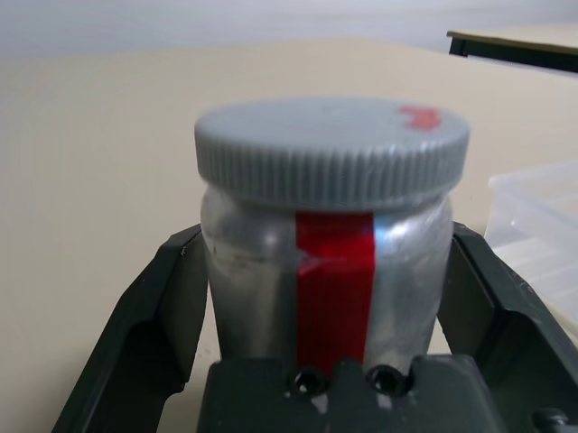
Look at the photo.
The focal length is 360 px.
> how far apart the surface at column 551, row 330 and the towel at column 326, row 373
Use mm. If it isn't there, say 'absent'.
absent
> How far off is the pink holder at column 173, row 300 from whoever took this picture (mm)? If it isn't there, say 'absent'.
absent
